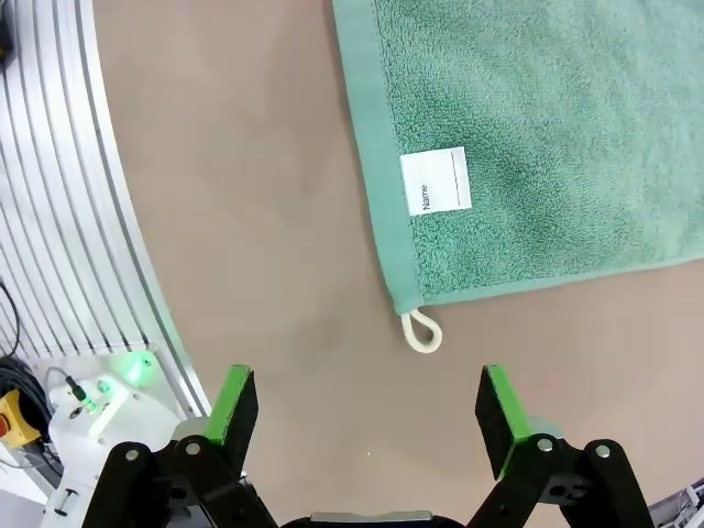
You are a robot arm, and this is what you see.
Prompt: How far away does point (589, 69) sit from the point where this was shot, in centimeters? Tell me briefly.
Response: It's 16.2 centimeters away.

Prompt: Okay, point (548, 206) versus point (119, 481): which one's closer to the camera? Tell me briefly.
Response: Point (119, 481) is closest.

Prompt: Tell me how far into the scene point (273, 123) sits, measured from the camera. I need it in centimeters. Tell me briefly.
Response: Looks like 17.8 centimeters.

